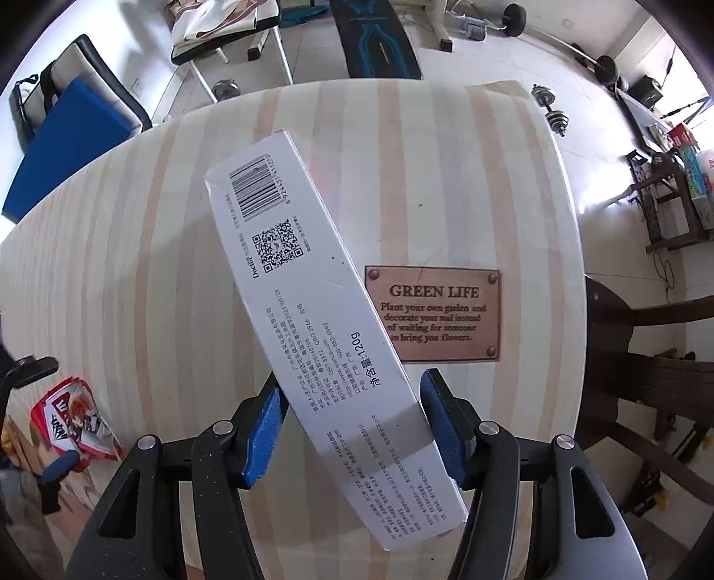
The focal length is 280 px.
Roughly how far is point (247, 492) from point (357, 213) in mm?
185

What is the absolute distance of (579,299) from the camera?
0.146m

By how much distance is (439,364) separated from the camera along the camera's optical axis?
5.56 inches

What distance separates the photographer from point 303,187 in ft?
0.337

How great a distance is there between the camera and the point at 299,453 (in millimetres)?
139

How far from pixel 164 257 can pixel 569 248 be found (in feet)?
0.893

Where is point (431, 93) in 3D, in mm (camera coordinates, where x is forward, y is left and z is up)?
(154, -55, 154)

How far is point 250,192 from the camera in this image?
0.333 ft

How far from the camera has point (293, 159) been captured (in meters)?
0.103

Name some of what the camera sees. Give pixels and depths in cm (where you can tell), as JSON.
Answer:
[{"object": "long white carton", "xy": [312, 312], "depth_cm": 9.9}, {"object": "blue mat", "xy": [67, 147]}, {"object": "dark wooden chair", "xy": [647, 362]}]

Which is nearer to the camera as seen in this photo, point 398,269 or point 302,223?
point 302,223

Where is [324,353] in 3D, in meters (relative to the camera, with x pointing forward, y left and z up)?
(0.098, 0.012, -0.018)

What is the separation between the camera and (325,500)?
0.135 meters

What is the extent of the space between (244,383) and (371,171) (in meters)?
0.141

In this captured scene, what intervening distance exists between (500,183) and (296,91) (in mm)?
157

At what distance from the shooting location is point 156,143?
5.89 inches
